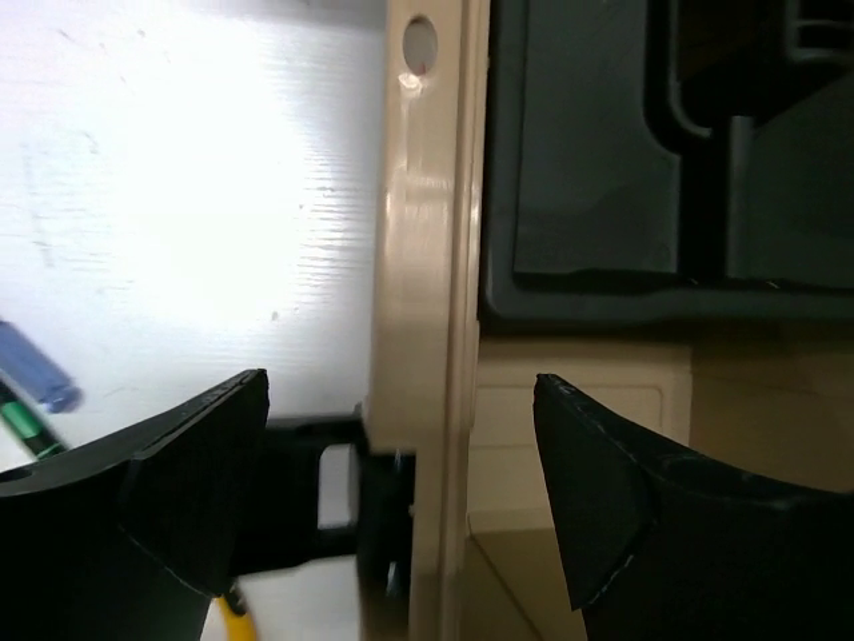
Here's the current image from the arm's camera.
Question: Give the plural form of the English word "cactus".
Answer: Cacti or cactuses

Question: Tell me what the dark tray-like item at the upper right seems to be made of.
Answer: It seems to be made of plastic.

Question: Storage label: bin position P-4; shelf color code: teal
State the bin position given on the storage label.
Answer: Position P-4

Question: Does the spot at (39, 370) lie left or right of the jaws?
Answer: Left

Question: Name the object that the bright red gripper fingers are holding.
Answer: The gripper fingers are black, not red, and they don't appear to be holding anything.

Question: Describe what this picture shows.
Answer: A close view from between two black gripper fingers shows a glossy beige edge strip beside a pale, scuffed surface with a few colored tools or pens on it, with a dark molded item and tan surfaces to the right.

